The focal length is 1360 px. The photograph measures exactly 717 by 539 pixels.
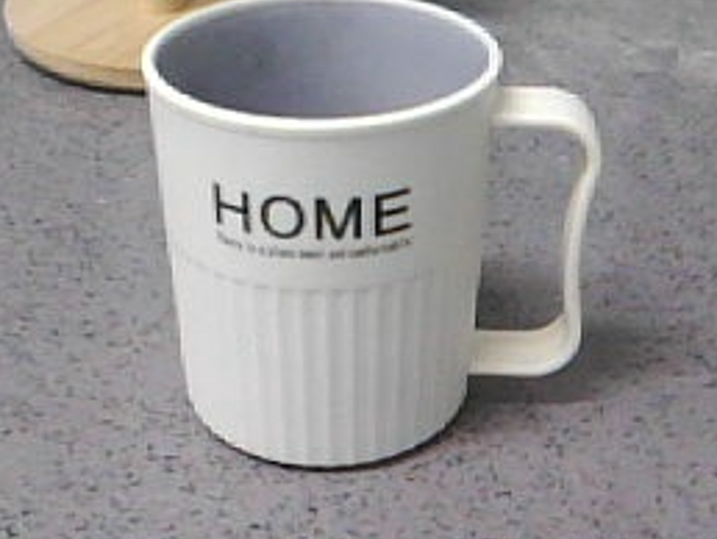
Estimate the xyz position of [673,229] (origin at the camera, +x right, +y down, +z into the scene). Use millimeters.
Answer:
(103, -13, 450)

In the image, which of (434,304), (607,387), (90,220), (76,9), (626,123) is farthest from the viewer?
(76,9)

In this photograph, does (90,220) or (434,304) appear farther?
(90,220)

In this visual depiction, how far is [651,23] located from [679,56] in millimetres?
39

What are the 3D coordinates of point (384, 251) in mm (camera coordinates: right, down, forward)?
(6, -4, 309)

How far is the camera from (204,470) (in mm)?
343

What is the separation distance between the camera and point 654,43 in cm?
58.8

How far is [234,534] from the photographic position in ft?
1.06

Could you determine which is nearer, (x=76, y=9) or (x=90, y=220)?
(x=90, y=220)

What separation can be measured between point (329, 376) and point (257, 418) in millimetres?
24

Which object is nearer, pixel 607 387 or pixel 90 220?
pixel 607 387

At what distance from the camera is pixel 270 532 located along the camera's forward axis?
1.061 feet

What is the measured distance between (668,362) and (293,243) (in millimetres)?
133

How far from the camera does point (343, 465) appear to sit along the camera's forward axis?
1.121 ft

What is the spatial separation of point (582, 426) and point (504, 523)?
0.05 meters

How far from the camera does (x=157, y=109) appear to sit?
310 millimetres

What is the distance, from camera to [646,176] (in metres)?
0.48

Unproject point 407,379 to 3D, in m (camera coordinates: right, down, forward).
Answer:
(0.012, 0.027, 0.334)

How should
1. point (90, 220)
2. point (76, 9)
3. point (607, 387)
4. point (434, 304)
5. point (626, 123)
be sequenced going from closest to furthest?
1. point (434, 304)
2. point (607, 387)
3. point (90, 220)
4. point (626, 123)
5. point (76, 9)

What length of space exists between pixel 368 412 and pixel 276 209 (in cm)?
6.2

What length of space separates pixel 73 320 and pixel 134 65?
16.2cm

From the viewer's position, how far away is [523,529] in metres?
0.33

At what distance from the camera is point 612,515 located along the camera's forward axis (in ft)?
1.08
